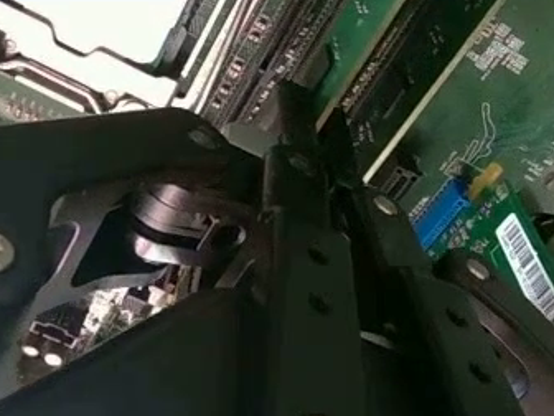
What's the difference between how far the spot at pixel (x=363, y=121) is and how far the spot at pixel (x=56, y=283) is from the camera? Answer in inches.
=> Roughly 2.8 inches farther from the camera.
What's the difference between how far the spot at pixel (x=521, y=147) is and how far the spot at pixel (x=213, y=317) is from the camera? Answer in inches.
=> Roughly 3.9 inches farther from the camera.
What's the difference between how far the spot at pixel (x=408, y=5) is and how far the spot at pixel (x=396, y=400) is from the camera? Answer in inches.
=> Roughly 2.8 inches farther from the camera.
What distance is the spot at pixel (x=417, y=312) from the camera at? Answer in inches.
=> 3.8 inches or so.
